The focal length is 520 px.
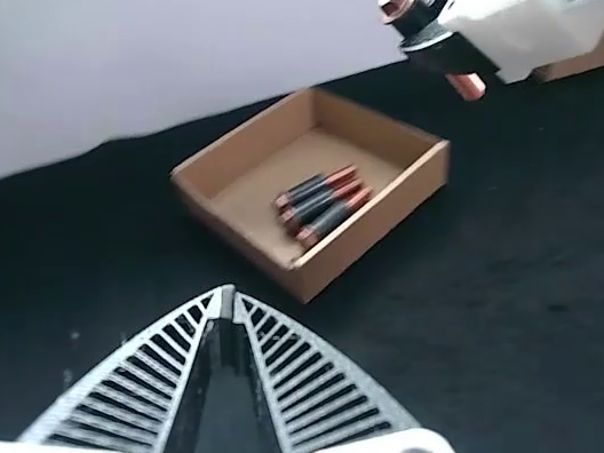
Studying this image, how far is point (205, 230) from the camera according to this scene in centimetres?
39.0

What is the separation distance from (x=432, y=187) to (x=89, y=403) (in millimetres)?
341

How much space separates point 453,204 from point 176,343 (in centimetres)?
32.7

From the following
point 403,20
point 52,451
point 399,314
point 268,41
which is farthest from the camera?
point 268,41

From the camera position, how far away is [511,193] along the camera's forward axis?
0.405m

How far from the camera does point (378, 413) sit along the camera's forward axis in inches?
3.47

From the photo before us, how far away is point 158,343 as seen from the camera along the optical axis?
10.5cm

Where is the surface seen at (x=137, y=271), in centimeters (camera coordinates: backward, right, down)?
(-35.5, -11.4, 3.1)

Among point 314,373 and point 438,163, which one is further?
point 438,163

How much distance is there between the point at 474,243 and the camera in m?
0.370

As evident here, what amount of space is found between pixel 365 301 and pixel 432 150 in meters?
0.122

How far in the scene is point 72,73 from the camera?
0.431m

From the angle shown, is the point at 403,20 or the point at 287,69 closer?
the point at 403,20

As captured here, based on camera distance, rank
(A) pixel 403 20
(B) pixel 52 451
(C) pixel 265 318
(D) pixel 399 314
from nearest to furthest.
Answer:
(B) pixel 52 451 → (C) pixel 265 318 → (A) pixel 403 20 → (D) pixel 399 314

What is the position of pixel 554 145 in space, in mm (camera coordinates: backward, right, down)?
(-446, 209, -67)

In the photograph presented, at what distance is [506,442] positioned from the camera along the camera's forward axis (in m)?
0.274

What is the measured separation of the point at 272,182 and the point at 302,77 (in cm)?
15.8

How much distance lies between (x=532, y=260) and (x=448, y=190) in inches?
3.22

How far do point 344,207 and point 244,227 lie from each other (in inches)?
2.98

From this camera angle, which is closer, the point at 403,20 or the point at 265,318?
the point at 265,318

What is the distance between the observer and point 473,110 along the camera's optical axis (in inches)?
19.18

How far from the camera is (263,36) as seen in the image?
0.478m

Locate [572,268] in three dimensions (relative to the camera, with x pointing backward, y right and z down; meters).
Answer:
(-0.353, 0.176, 0.027)
